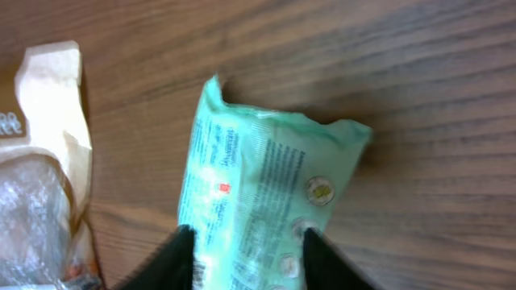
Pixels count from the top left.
<question>From the tips of the fingers, how far is it to the green packet located at [271, 163]?</question>
<answer>0.039 metres</answer>
